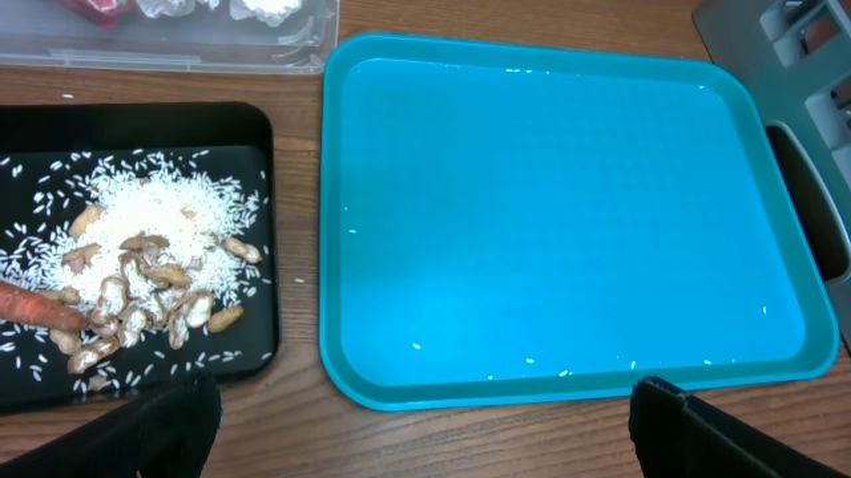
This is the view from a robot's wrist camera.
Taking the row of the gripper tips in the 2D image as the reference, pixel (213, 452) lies below it.
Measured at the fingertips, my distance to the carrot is 0.272 m.
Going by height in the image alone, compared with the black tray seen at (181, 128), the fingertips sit lower.
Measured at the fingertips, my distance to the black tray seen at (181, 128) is 0.293 m.
